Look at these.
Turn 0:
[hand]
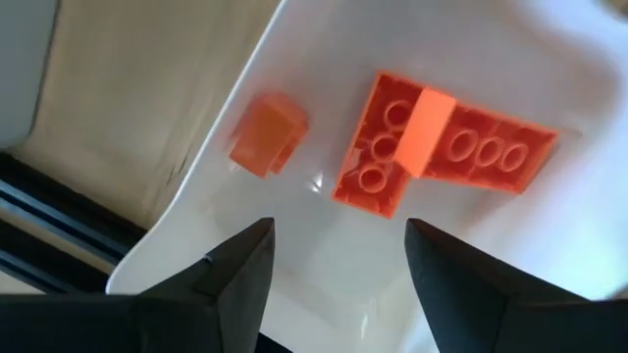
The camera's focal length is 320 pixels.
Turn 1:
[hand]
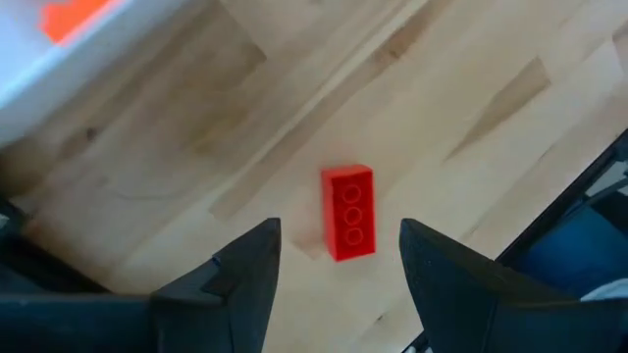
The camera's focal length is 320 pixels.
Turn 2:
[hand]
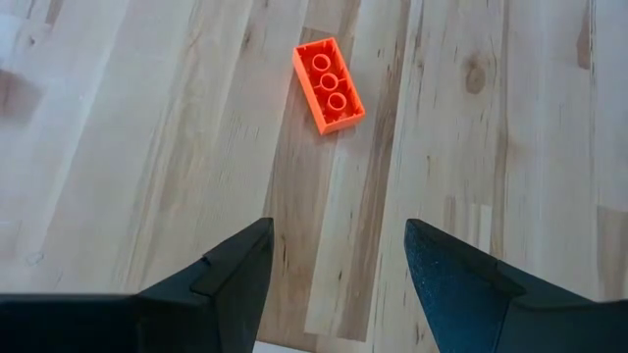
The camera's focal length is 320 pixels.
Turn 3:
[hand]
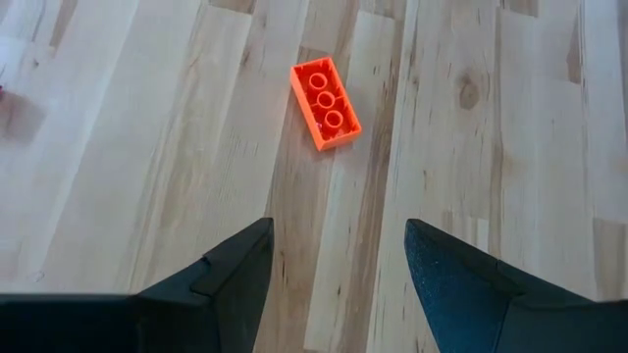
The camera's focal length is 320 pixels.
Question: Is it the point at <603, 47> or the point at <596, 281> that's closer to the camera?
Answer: the point at <596, 281>

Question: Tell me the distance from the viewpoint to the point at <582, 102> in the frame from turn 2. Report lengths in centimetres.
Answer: around 28.3 cm

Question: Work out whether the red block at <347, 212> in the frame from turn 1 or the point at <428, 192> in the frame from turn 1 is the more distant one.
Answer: the point at <428, 192> in the frame from turn 1

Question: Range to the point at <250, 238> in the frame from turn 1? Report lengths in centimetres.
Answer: around 8.6 cm

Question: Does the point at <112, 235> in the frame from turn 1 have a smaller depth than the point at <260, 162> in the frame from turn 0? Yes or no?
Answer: no

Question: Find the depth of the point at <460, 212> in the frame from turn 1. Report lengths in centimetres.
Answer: around 28.4 cm

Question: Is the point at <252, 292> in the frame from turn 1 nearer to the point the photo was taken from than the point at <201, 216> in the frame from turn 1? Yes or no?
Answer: yes

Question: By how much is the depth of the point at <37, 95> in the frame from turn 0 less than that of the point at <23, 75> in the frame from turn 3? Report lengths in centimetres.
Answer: 4.5 cm

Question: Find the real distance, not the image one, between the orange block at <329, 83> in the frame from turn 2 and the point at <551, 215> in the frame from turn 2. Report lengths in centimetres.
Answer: around 21.1 cm

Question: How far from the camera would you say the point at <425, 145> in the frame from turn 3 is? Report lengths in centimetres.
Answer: around 26.2 cm

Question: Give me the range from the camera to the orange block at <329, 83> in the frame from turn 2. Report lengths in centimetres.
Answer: around 23.7 cm

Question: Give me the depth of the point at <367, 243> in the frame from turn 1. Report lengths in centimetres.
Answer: around 24.0 cm

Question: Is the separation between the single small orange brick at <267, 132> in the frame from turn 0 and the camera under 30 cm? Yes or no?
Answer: yes

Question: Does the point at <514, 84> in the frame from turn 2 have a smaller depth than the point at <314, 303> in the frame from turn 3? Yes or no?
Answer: no

